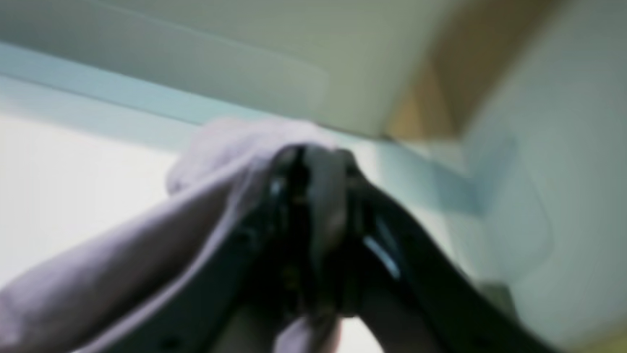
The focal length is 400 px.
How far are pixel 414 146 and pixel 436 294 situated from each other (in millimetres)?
613

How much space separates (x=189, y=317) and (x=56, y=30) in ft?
2.001

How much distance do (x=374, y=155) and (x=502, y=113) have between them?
19.7 centimetres

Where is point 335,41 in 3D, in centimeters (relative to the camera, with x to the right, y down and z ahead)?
(2.9, -16.9, 51.4)

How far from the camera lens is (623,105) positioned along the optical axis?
389 millimetres

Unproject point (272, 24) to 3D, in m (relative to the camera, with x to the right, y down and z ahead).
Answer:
(-0.050, -0.186, 0.506)

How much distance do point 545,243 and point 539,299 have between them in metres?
0.066

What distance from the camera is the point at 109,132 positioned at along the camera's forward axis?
0.511 meters

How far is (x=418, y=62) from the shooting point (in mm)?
530

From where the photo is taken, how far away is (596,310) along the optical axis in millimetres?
370

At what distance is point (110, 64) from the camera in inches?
22.54

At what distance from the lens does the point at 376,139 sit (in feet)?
2.102

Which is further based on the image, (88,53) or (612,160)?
(88,53)

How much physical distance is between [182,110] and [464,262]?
1.437 feet

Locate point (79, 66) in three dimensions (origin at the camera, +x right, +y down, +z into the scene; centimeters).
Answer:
(-32.3, -15.1, 57.6)

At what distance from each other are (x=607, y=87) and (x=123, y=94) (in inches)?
23.21

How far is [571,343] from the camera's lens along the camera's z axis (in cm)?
39.0

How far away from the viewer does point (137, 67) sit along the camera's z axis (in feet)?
1.876

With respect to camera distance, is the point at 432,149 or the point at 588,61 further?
the point at 432,149

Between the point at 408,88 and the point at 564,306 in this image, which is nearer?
the point at 564,306

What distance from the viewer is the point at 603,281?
1.219ft
